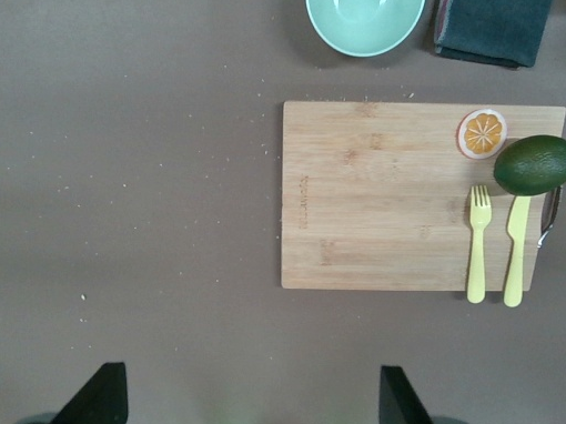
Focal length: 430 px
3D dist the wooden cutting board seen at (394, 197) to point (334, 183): 7.5 cm.
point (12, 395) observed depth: 63.7 cm.
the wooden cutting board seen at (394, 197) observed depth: 52.4 cm.
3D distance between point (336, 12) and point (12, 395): 69.8 cm.
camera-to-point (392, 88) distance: 50.2 cm.
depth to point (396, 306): 58.3 cm.
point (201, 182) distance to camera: 53.9 cm.
